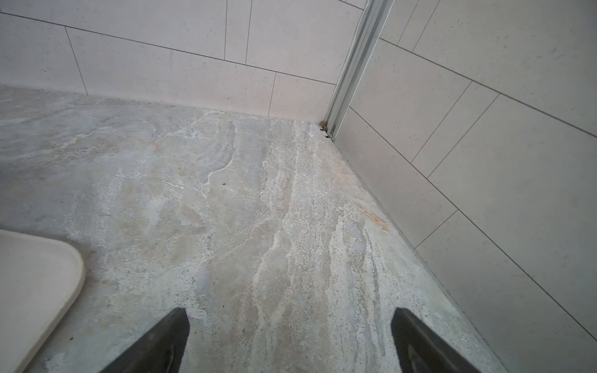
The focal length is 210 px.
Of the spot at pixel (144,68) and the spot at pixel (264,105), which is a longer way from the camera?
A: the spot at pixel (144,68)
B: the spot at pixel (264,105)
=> B
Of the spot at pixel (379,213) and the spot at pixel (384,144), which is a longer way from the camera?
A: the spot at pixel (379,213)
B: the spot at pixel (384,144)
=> B
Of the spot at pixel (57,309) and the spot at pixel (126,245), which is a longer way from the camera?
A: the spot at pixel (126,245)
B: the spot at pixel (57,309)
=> A
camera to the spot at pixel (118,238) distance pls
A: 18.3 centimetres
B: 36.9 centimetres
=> A
